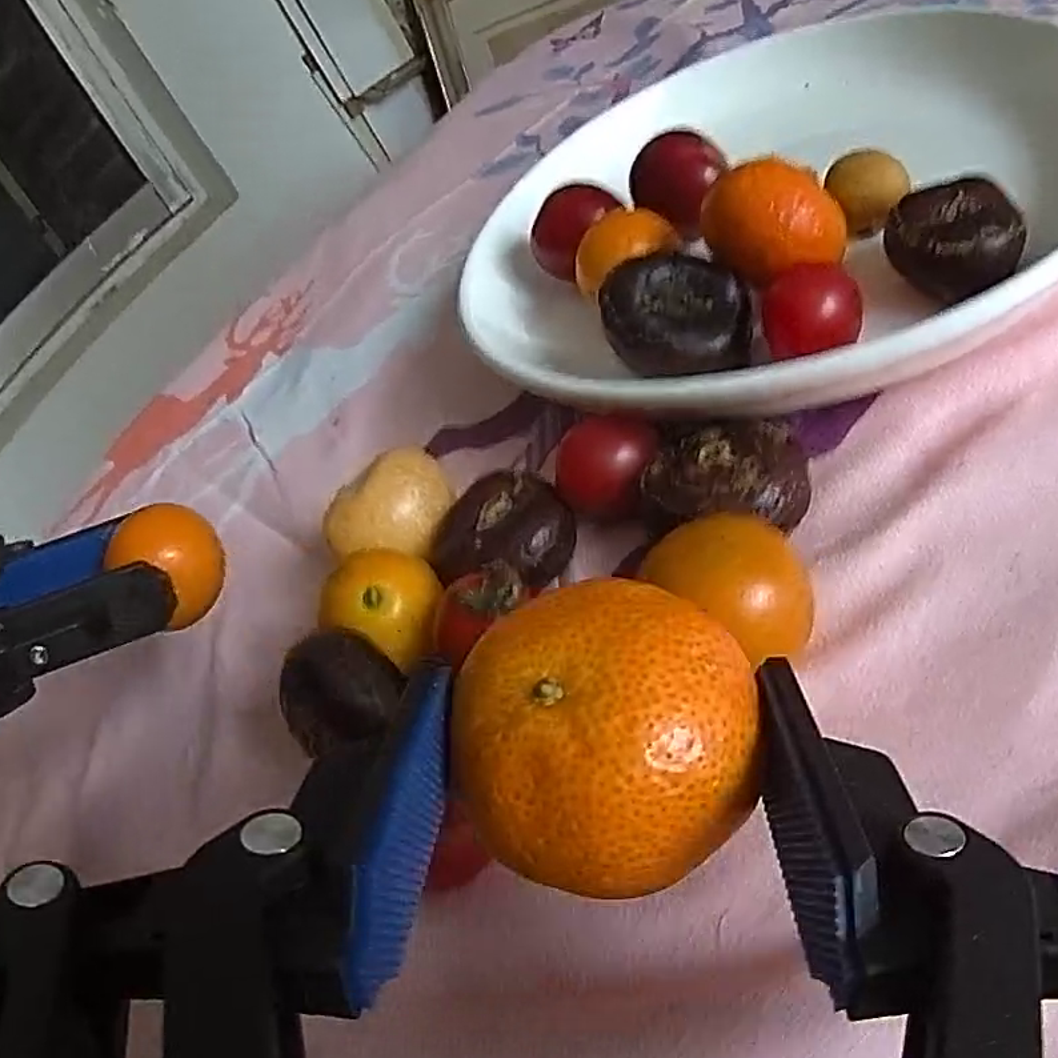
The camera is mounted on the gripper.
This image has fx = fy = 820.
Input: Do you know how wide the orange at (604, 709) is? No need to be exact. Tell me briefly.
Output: Just about 4 cm.
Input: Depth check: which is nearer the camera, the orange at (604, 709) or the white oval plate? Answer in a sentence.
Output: The closer one is the orange.
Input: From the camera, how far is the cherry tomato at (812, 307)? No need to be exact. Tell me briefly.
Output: Roughly 21 cm from the viewpoint.
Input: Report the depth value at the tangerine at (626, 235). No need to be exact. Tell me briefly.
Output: Approximately 26 cm.
